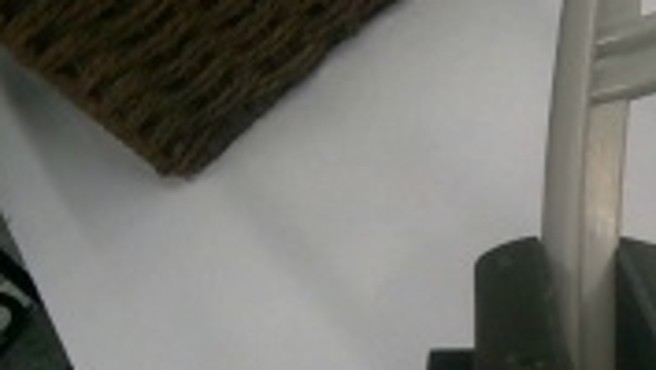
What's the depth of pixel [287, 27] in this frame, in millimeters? It's roughly 301 millimeters from the lens.
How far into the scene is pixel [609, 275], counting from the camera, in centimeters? The depth is 8 centimeters.
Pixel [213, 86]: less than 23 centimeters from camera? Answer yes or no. No
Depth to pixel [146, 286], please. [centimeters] I'd say 31 centimeters.
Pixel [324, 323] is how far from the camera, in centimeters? Depth: 26 centimeters.
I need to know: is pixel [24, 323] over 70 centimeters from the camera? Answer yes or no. Yes
